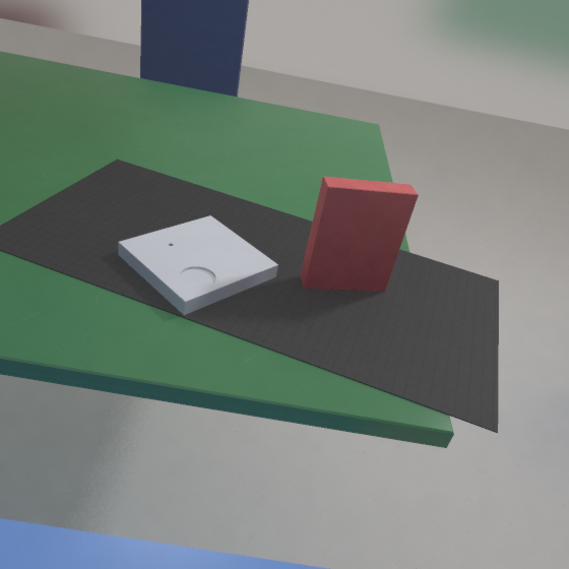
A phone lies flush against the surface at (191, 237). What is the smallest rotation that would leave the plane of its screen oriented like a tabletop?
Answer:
approximately 0°
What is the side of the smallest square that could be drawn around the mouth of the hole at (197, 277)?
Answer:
approximately 5 cm
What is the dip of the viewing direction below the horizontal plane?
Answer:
approximately 35°
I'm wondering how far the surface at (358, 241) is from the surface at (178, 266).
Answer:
approximately 24 cm
